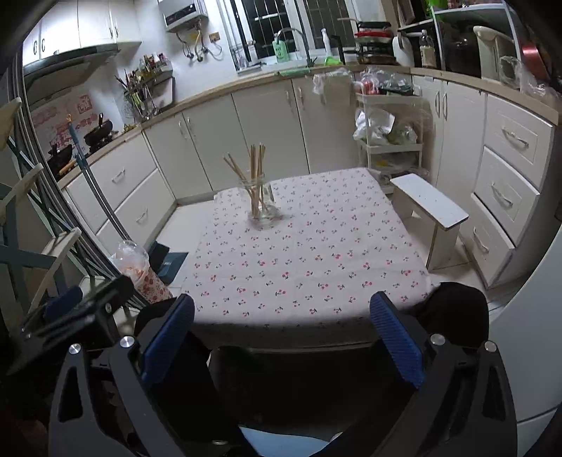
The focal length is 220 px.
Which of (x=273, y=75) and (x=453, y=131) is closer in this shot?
(x=453, y=131)

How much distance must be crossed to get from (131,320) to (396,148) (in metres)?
1.390

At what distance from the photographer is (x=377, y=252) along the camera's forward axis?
40.7 cm

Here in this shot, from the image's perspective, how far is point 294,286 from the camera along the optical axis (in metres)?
0.394

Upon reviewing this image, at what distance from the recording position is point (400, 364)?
7.3cm

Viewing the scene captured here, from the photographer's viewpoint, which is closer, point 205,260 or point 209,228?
point 205,260

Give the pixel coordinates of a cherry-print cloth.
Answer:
(309, 253)

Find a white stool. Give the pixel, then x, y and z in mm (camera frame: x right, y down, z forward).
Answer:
(429, 207), at (575, -109, 704)

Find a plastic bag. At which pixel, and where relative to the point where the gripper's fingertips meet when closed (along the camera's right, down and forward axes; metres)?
(141,271), offset (-0.605, 0.115, 0.642)

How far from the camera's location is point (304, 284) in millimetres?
395

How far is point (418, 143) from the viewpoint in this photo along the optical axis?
95.4 centimetres

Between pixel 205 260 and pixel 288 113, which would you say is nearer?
pixel 205 260

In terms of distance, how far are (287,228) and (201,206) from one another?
4.192 ft

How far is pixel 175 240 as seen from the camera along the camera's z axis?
1349 mm

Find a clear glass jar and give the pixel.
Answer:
[262,207]

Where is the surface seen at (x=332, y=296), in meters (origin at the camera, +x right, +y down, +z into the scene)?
(0.087, 0.106, 0.359)

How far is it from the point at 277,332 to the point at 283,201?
38.0 centimetres

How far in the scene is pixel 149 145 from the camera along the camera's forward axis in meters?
1.316

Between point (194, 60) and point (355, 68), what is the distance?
1353 mm

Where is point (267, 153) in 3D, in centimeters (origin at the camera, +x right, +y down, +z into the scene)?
(-9.8, -54.5, 136.7)

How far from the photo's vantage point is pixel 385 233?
438 millimetres
